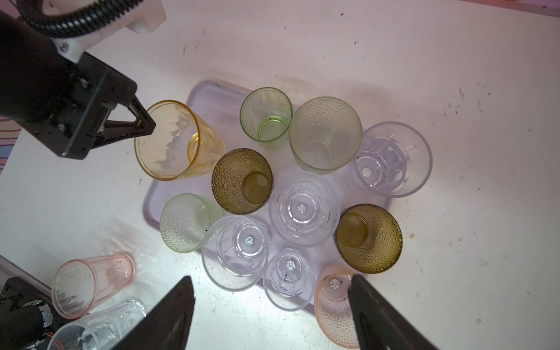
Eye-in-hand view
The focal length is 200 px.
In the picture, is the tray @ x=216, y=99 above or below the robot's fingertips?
above

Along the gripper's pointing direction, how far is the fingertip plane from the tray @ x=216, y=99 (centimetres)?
33.0 cm

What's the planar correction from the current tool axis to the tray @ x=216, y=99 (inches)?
left 4.1 in; up 1.7 in

